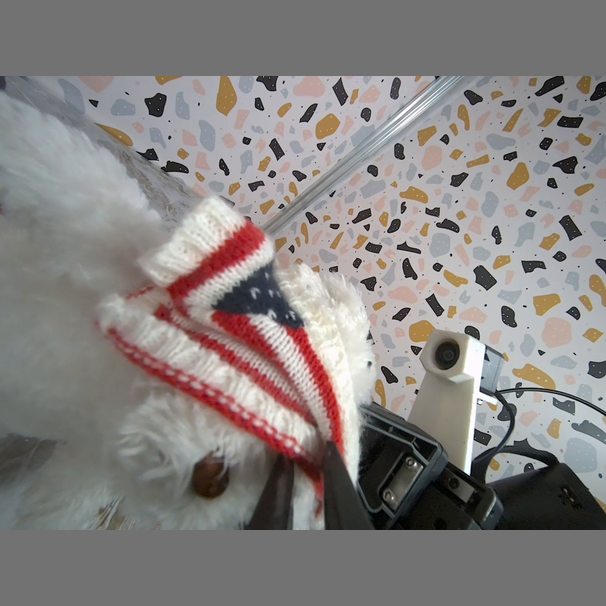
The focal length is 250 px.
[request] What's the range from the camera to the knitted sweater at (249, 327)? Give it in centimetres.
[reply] 8.1 cm
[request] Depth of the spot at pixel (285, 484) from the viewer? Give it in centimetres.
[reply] 7.1 cm
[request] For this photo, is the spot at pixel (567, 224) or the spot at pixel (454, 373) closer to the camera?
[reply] the spot at pixel (454, 373)
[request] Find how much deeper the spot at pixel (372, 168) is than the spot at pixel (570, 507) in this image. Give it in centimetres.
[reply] 60.8 cm
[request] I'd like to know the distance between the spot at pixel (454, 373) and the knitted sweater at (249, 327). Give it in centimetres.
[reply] 15.2 cm
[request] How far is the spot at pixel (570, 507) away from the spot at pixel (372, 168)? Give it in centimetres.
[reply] 78.0 cm
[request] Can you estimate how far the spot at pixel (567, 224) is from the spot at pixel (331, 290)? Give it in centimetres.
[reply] 76.1 cm
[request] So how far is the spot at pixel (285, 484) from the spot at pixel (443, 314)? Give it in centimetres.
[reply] 66.8 cm
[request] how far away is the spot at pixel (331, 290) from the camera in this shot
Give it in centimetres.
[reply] 12.1 cm
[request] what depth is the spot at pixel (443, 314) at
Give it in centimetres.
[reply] 63.4 cm
